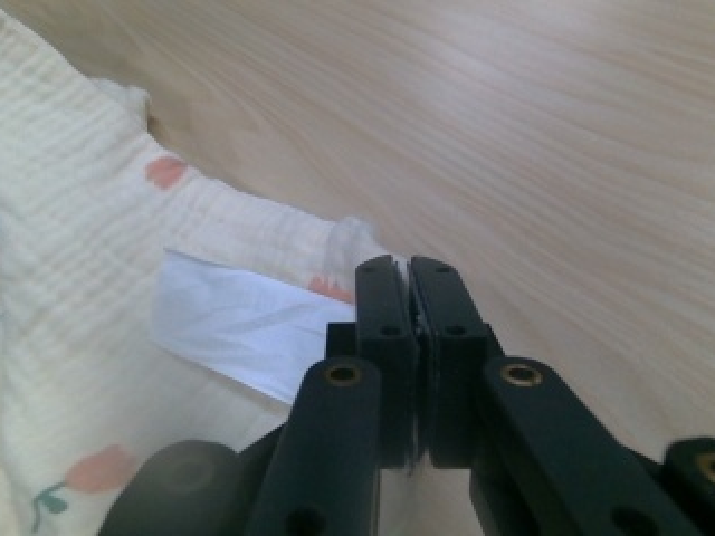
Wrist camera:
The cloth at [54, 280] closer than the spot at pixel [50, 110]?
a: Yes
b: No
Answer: a
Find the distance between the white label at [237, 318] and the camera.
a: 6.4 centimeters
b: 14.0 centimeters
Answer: b
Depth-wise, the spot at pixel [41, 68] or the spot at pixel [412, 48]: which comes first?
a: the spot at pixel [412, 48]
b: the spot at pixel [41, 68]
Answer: b
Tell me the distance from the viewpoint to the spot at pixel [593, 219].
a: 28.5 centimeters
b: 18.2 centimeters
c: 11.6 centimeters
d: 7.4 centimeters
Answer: b
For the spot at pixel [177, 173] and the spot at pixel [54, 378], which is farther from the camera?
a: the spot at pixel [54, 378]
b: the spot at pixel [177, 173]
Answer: b
